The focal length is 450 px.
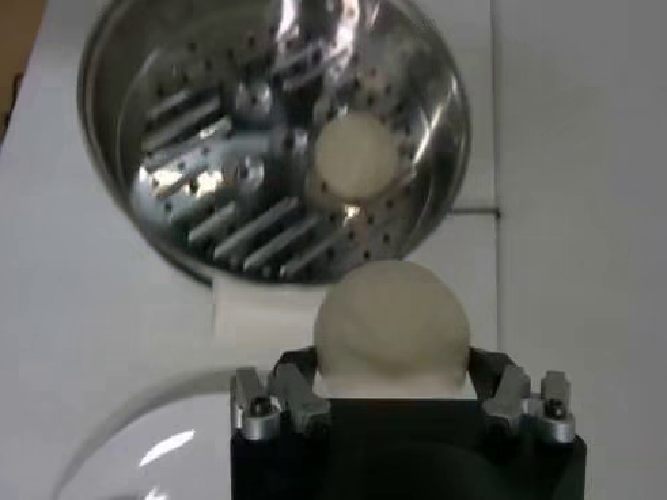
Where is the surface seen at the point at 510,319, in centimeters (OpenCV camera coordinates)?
(23.0, 9.1, 56.1)

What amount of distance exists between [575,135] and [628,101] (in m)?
0.141

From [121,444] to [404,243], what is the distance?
1.117 feet

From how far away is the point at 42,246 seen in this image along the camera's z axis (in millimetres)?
504

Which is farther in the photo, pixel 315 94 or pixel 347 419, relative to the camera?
pixel 315 94

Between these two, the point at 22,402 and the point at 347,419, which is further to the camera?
the point at 22,402

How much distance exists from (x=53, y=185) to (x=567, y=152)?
2.258 feet

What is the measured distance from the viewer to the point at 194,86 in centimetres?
41.6

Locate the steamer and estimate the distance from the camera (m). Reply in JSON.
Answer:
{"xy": [273, 137], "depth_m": 0.419}

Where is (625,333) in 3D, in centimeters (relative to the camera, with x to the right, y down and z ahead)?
(41.3, 11.8, 59.2)

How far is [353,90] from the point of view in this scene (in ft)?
1.404

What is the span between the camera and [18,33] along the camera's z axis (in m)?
1.259

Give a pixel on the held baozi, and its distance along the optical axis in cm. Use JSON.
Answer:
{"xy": [391, 319], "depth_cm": 21.5}

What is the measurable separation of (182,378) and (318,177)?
26.3 centimetres

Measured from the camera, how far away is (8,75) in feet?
4.013

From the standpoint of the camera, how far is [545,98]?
2.211 ft

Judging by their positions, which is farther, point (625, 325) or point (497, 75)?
point (497, 75)

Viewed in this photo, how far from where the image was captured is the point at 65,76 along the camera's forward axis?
0.559m

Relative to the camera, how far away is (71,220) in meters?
0.516
